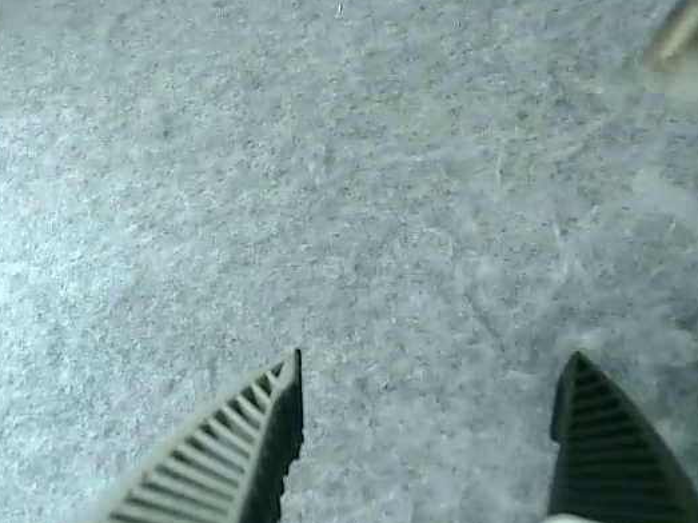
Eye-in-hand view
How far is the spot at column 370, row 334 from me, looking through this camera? Around 205 millimetres.
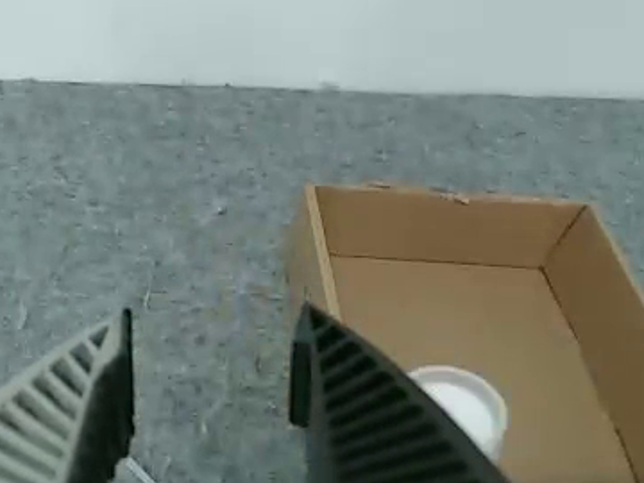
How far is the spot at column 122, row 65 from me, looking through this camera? Around 618 millimetres.
